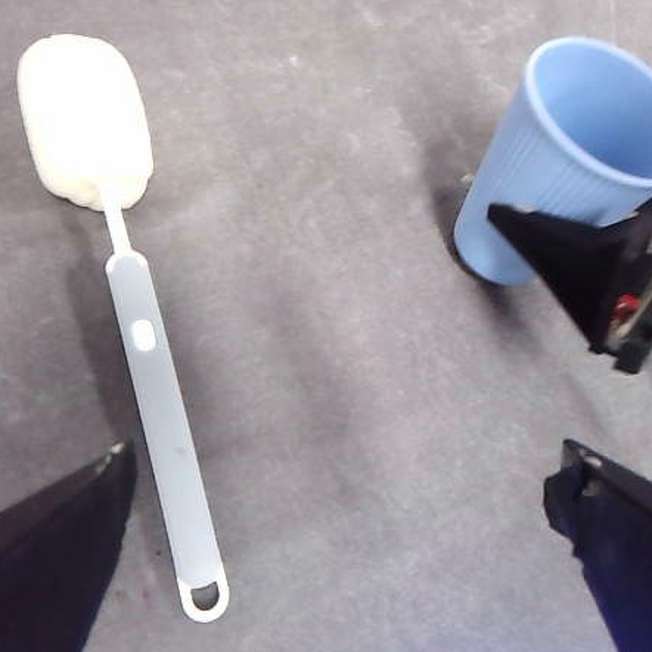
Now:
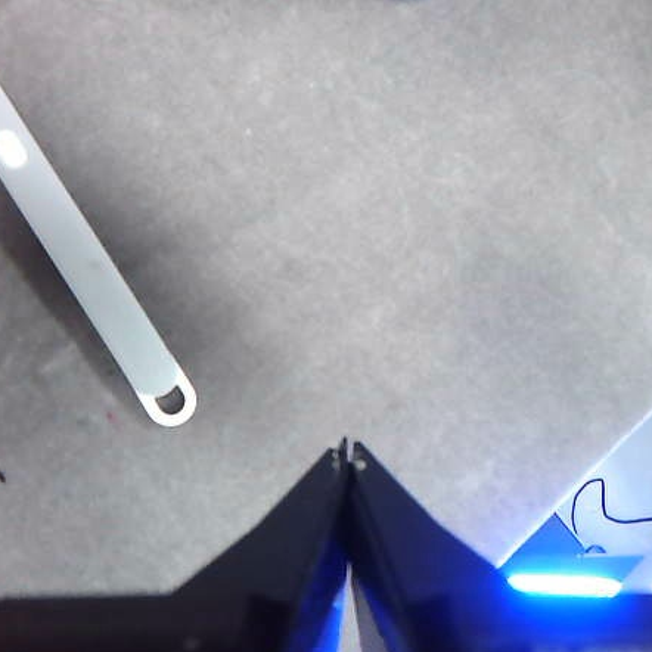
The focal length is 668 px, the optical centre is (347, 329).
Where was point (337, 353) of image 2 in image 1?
[367, 587]
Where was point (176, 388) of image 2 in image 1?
[213, 584]
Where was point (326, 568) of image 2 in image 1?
on the gripper
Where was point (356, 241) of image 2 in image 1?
[408, 482]
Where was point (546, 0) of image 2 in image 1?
hidden
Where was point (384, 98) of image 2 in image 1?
[459, 360]
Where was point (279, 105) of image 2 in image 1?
[369, 346]
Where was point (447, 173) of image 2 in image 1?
[502, 440]
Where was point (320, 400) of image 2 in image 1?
[341, 632]
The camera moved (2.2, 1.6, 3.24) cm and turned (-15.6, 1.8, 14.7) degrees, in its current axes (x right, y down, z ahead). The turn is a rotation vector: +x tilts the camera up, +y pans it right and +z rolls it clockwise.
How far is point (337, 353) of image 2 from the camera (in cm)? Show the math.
In image 1: (367, 587)
Lens distortion: small
With the camera's turn undone = (367, 587) rotated by (15.6, -1.8, -14.7) degrees = (384, 385)
Shift in x = 384 - 337 = 47 px
Pixels from centre = 384 - 347 = 37 px
Depth = (focal length · move right - pixels from centre · move ahead) / shift = (668 · 2.2 - 37 · 3.24) / 47 = (1469.6 - 119.88) / 47 = 1349.72 / 47 = 28.7 cm
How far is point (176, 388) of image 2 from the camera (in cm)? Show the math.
In image 1: (213, 584)
Lens distortion: small
With the camera's turn undone = (213, 584) rotated by (15.6, -1.8, -14.7) degrees = (244, 419)
Shift in x = 244 - 176 = 68 px
Pixels from centre = 244 - 347 = -103 px
Depth = (focal length · move right - pixels from centre · move ahead) / shift = (668 · 2.2 - (-103) · 3.24) / 68 = (1469.6 - (-333.72)) / 68 = 1803.32 / 68 = 26.5 cm
